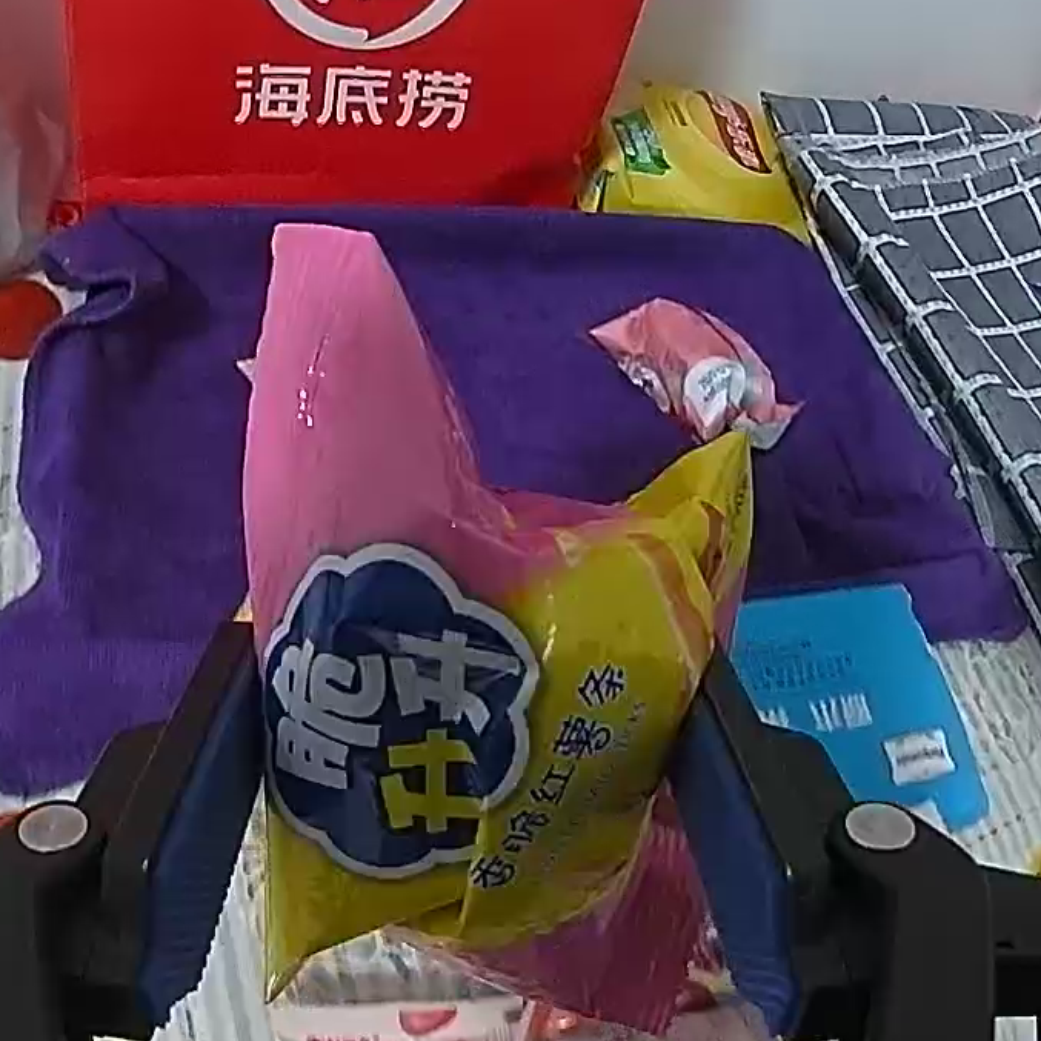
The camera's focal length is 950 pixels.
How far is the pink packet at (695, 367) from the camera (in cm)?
38.2
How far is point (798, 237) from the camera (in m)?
0.474
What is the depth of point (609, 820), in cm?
9.9
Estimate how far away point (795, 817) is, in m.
0.076
